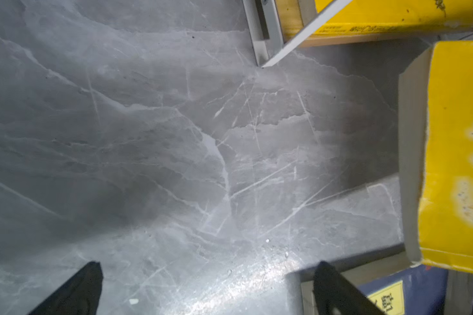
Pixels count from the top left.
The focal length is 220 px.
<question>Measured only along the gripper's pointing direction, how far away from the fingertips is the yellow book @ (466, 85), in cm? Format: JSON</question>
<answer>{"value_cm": 7.7}</answer>
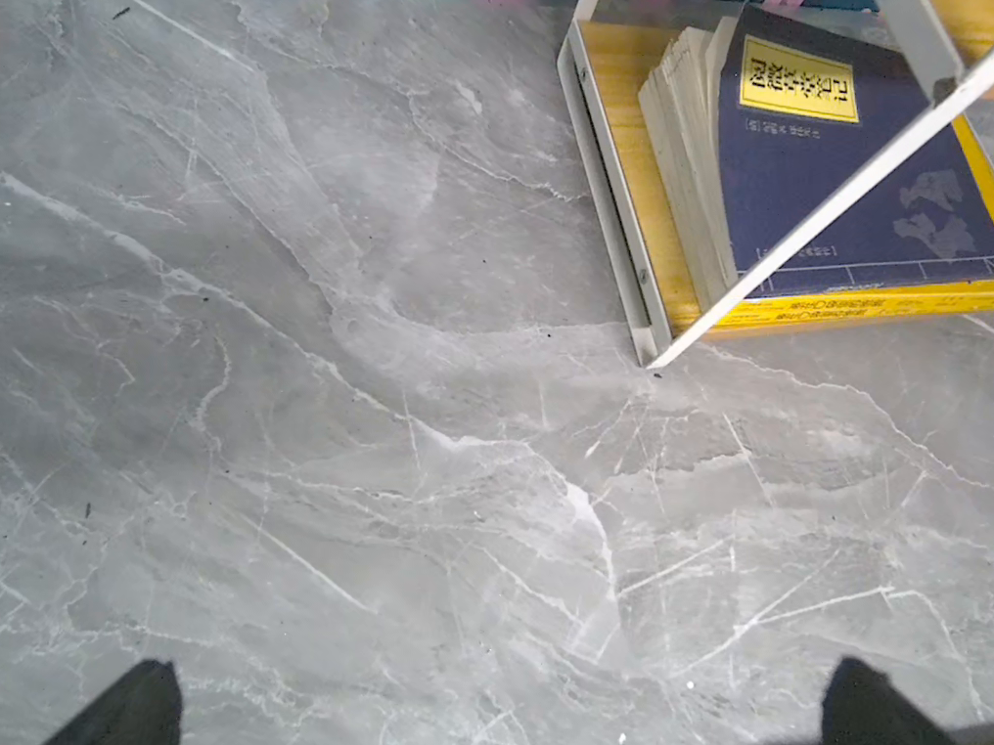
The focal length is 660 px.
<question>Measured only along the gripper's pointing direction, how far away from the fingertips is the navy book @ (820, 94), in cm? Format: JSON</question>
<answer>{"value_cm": 29.9}</answer>
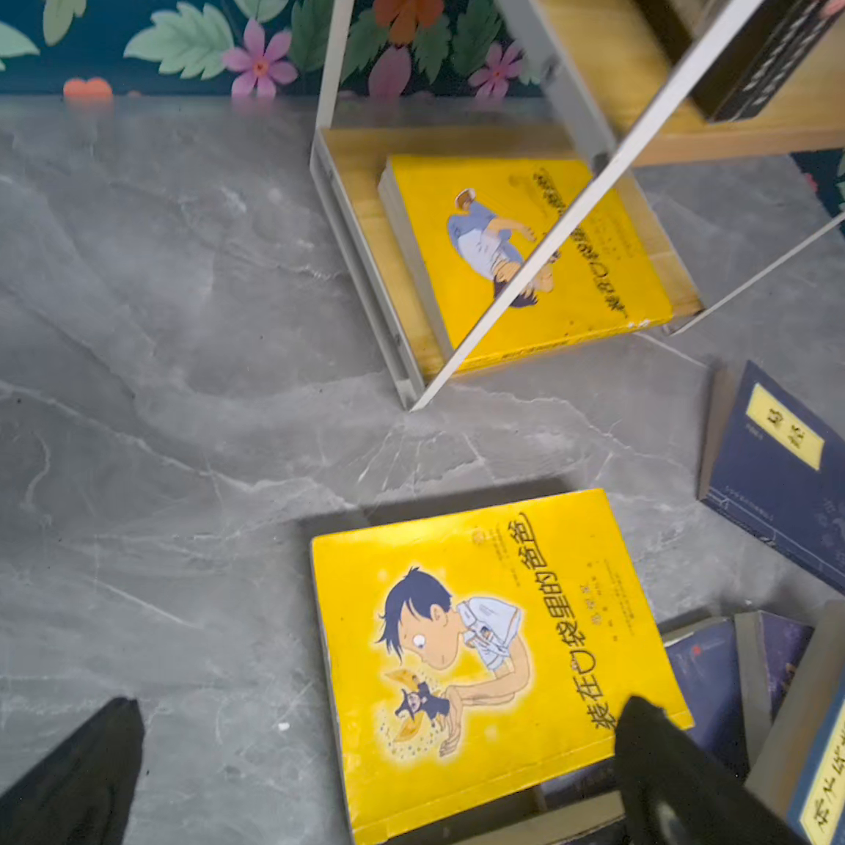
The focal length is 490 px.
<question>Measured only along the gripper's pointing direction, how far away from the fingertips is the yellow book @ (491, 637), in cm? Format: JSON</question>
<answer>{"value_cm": 15.2}</answer>
